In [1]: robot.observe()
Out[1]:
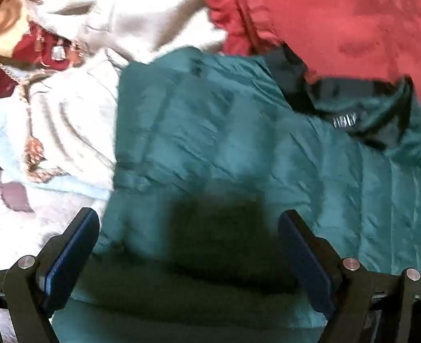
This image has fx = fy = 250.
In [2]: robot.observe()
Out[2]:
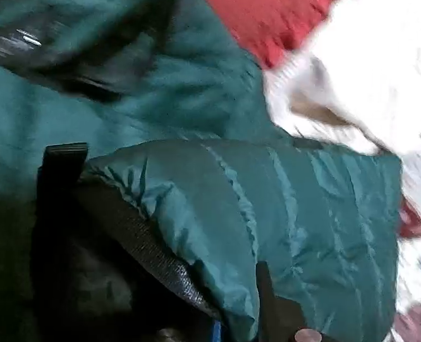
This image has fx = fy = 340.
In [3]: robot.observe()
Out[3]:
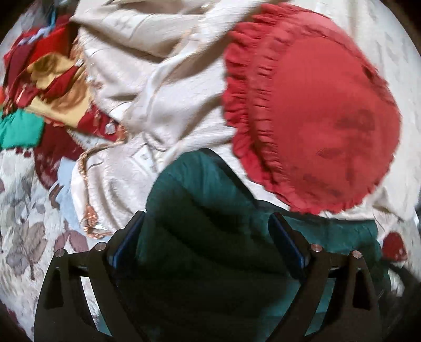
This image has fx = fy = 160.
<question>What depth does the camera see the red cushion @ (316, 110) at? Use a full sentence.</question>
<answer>The range from the camera to the red cushion @ (316, 110) is 166 millimeters.</answer>
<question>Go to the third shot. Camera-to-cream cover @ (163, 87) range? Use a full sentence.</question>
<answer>The distance from the camera to the cream cover @ (163, 87) is 223 millimeters.</answer>
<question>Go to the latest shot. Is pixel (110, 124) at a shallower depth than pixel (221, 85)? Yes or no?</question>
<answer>no</answer>
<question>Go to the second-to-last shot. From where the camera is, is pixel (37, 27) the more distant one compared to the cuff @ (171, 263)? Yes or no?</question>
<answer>yes</answer>
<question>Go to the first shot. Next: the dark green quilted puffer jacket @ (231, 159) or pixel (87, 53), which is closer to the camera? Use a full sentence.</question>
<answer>The dark green quilted puffer jacket @ (231, 159) and pixel (87, 53) differ in depth, and the closer of them is the dark green quilted puffer jacket @ (231, 159).</answer>
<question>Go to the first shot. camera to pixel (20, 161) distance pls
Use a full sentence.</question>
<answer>Judging by eye, pixel (20, 161) is 179 millimeters from the camera.</answer>
